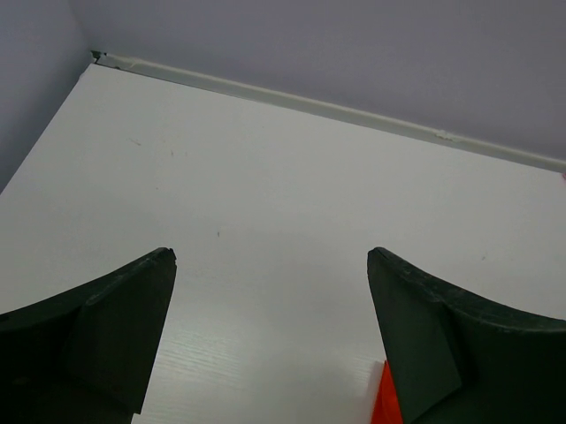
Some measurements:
Right now, the orange cloth near (386, 410) is 0.308 m from the gripper tips.
